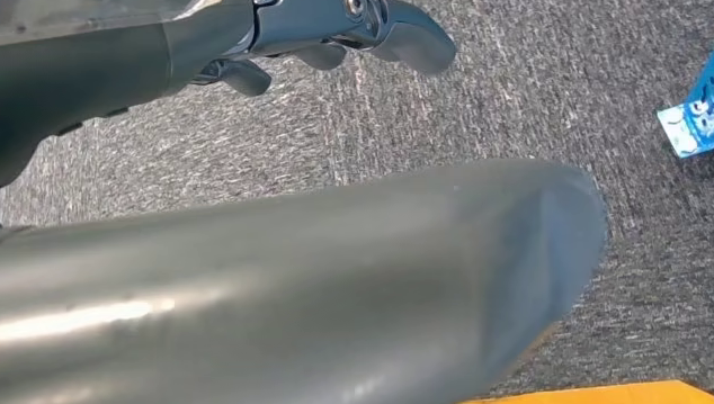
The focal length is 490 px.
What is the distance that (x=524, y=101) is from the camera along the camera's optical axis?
1.784 ft

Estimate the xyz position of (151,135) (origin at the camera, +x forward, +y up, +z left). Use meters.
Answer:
(0.696, 0.098, 0.303)

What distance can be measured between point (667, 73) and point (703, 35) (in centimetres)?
5.2

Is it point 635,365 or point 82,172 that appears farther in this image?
point 82,172

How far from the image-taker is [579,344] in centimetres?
47.8

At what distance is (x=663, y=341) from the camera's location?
45.8 centimetres

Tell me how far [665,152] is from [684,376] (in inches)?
8.19

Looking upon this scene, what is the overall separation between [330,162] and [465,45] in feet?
0.704

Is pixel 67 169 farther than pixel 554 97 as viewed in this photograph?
Yes

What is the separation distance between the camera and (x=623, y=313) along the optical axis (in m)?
0.472

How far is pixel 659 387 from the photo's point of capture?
45.2 centimetres

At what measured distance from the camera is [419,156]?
567mm

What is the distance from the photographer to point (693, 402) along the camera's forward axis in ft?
1.452

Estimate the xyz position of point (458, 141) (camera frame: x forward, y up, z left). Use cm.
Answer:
(55.8, 7.0, -11.5)

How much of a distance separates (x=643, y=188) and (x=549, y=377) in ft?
0.677

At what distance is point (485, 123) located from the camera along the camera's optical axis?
0.552 m

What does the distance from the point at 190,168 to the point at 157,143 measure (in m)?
0.076

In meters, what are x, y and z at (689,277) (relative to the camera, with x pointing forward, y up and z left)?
(0.462, -0.069, -0.305)

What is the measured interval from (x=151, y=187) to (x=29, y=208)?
9.65 inches

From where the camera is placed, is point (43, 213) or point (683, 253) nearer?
point (683, 253)

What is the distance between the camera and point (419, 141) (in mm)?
571
